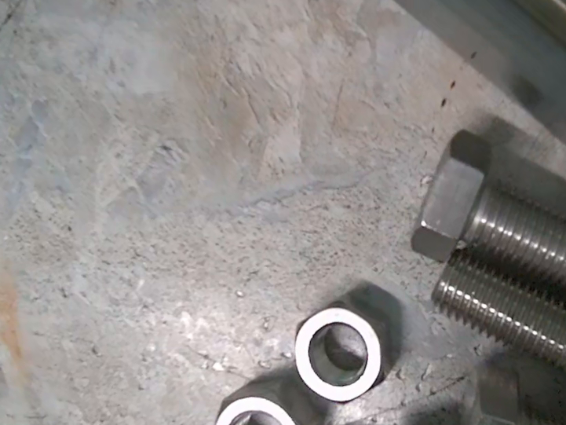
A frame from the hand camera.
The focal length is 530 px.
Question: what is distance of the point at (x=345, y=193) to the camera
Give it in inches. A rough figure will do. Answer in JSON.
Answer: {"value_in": 5}

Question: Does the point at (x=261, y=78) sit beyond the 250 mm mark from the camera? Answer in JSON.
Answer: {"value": false}

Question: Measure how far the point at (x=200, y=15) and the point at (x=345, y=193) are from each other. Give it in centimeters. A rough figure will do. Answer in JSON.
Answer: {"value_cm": 6}

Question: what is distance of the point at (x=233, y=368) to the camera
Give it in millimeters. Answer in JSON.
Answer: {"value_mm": 146}

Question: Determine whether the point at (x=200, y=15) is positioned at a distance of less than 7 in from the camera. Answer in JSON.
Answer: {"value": true}

